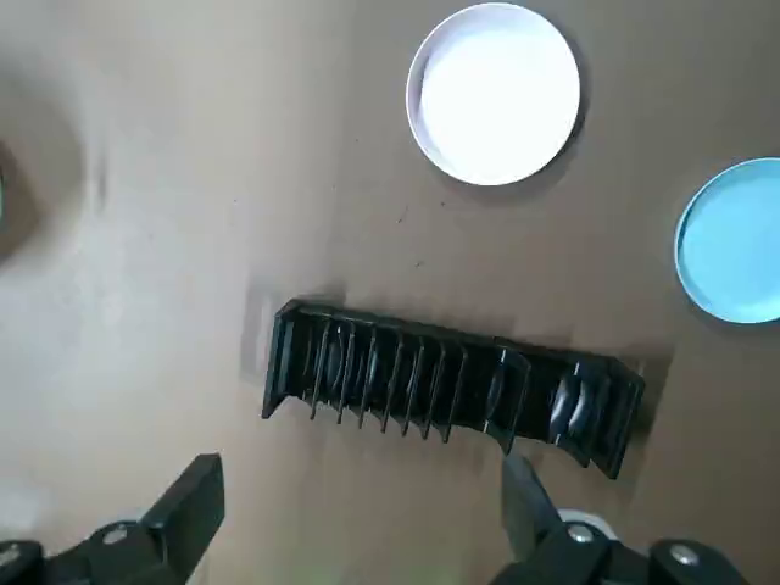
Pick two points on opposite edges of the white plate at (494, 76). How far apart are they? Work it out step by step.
Actual size ≈ 18.7 cm
Edge pixels: (406, 94), (579, 94)
Apparent size = 579 - 406 = 173 px
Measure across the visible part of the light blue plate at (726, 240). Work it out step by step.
Actual size ≈ 17.3 cm
Edge pixels: (727, 170), (727, 319)
Apparent size = 319 - 170 = 149 px
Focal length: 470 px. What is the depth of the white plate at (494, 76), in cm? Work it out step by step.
Depth = focal length · actual size / apparent size = 470 · 18.7 / 173 = 50.8 cm
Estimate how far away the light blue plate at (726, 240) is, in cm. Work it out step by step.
Depth = focal length · actual size / apparent size = 470 · 17.3 / 149 = 54.6 cm
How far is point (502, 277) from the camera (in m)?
0.555
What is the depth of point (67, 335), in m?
0.579
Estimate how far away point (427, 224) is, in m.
0.547
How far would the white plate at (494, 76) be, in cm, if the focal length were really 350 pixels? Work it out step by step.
Depth = focal length · actual size / apparent size = 350 · 18.7 / 173 = 37.8 cm
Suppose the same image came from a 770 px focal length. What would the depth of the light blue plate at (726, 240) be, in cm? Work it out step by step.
Depth = focal length · actual size / apparent size = 770 · 17.3 / 149 = 89.4 cm
